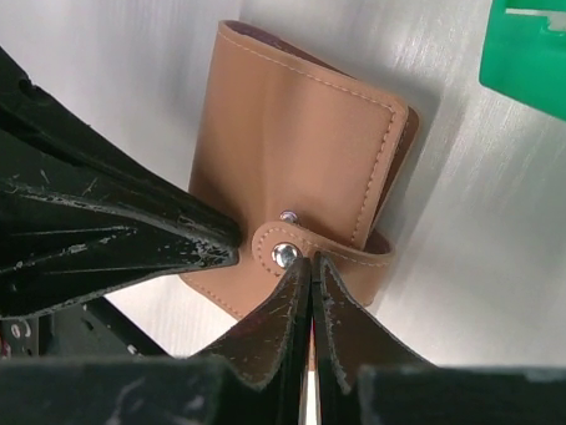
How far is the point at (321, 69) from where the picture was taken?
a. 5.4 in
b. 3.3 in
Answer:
a
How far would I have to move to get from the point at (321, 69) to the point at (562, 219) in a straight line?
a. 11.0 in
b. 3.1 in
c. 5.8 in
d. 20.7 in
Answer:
b
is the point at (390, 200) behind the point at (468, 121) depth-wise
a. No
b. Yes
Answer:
b
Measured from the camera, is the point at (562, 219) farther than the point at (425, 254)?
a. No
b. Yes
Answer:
a
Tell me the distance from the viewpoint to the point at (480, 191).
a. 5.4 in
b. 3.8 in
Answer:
a
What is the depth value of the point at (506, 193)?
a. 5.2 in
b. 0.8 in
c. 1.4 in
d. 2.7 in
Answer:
a
